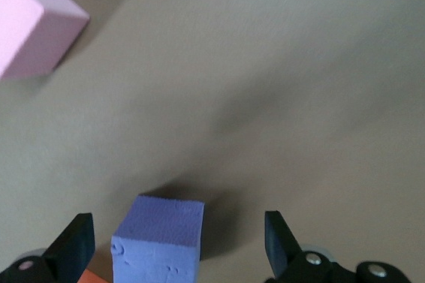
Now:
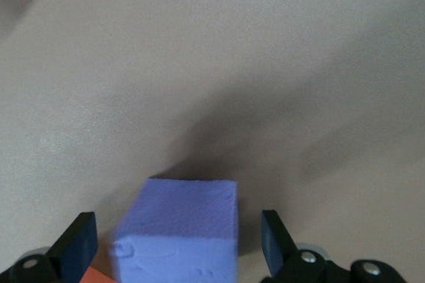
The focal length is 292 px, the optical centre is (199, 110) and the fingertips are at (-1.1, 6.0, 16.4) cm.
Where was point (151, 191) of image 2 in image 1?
[139, 206]
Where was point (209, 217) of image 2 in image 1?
[179, 229]
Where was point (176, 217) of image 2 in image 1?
[156, 228]
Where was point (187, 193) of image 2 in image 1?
[166, 210]
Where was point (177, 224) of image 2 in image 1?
[155, 233]
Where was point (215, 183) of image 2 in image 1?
[188, 203]
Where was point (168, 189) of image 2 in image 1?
[152, 205]
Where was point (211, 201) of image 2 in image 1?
[183, 217]
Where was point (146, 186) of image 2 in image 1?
[136, 202]
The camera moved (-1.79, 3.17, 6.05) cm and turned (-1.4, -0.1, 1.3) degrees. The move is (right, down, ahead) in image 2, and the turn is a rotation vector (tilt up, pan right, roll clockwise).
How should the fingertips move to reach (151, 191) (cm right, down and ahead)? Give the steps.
In image 1: (139, 206)
Lens distortion: small
Corrected for the turn = (139, 206) rotated by (1.4, 0.1, -1.3) degrees = (142, 199)
Shift in x = 142 - 151 = -9 px, too small to triangulate
Depth ≈ 17.6 cm
Right of the camera = (x - centre x) · depth / focal length = (151 - 199) · 17.6 / 292 = -2.9 cm
Down from the camera = (y - centre y) · depth / focal length = (191 - 110) · 17.6 / 292 = 4.9 cm
Offset = (right, down, depth) - fingertips = (-2.9, 4.9, 17.6) - (-1.1, 6.0, 16.4) = (-1.8, -1.1, 1.2) cm
Is that point where the fingertips would close? maybe
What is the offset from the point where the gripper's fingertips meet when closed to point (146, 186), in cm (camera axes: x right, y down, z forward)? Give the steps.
In image 1: (136, 202)
Lens distortion: too large to triangulate
Depth ≈ 18.3 cm
Right of the camera = (x - centre x) · depth / focal length = (146 - 199) · 18.3 / 292 = -3.3 cm
Down from the camera = (y - centre y) · depth / focal length = (186 - 110) · 18.3 / 292 = 4.8 cm
Offset = (right, down, depth) - fingertips = (-3.3, 4.8, 18.3) - (-1.1, 6.0, 16.4) = (-2.2, -1.2, 1.9) cm
Is that point where the fingertips would close? no
